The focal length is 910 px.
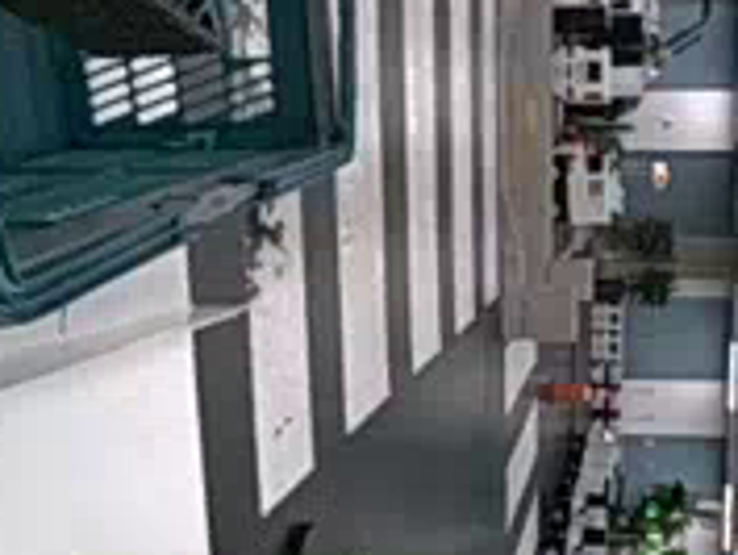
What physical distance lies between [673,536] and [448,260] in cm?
669.8

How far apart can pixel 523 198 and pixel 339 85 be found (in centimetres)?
659.7

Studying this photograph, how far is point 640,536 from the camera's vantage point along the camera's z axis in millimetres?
9968

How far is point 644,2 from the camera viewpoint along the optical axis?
9.484m

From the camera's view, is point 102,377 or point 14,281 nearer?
point 14,281

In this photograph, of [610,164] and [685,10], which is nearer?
[610,164]

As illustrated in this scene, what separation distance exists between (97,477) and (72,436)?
0.037 metres

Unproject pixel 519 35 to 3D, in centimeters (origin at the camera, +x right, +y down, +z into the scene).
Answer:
(114.5, -182.5, 680.6)

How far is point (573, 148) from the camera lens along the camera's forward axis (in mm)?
8902

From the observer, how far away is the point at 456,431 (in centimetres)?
516.0

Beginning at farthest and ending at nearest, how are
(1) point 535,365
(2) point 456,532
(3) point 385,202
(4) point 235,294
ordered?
(1) point 535,365, (2) point 456,532, (3) point 385,202, (4) point 235,294

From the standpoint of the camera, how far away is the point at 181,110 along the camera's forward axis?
1.729ft

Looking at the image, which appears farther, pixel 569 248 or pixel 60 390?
pixel 569 248

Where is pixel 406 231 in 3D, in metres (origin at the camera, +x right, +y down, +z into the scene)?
(0.183, -0.200, 4.066)

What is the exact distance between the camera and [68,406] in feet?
1.777

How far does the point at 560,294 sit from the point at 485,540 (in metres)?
1.895

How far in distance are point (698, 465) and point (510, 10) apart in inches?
257.52

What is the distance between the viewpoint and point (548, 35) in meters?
7.624

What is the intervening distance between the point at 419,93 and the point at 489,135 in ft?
6.038

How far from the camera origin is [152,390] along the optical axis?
0.620 m

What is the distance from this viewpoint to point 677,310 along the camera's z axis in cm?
1068.8

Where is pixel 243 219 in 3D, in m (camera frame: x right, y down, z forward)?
(-0.310, -0.150, 2.490)

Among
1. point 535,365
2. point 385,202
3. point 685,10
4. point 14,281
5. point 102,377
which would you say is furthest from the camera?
point 685,10
